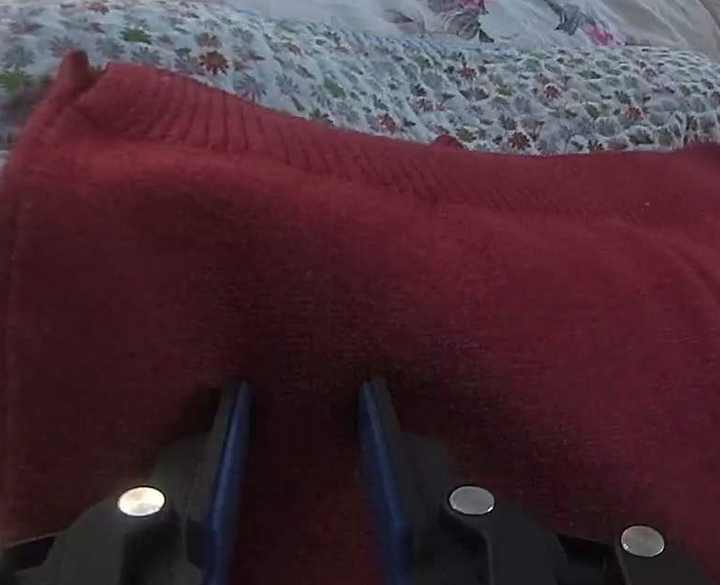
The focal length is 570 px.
What distance separates the spot at pixel [183, 63] from the camera?
1. 217 mm
2. 149 mm
Answer: 1
Seen from the camera, which is farther off, the spot at pixel [575, 13] or the spot at pixel [86, 576]?
1. the spot at pixel [86, 576]
2. the spot at pixel [575, 13]
Answer: 2
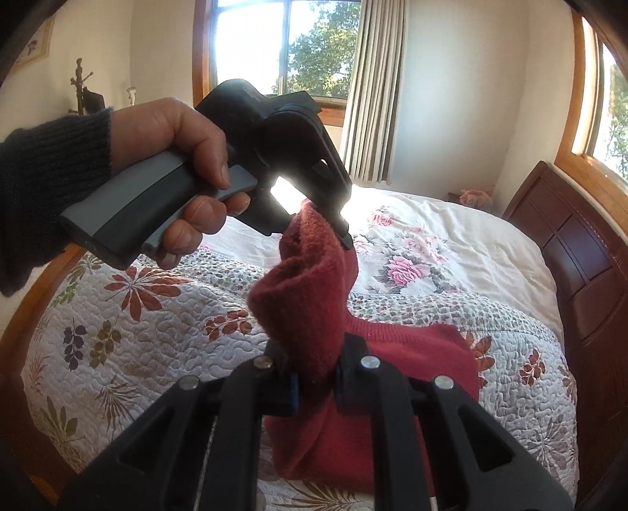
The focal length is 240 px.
What distance separates the spot at pixel [358, 409] from the camera?
1. 69 mm
2. 150 mm
3. 326 mm
4. 712 mm
Answer: 1
Seen from the camera, which is farther off, the spot at pixel [190, 368] or the spot at pixel [457, 202]?
1. the spot at pixel [457, 202]
2. the spot at pixel [190, 368]
Answer: 1
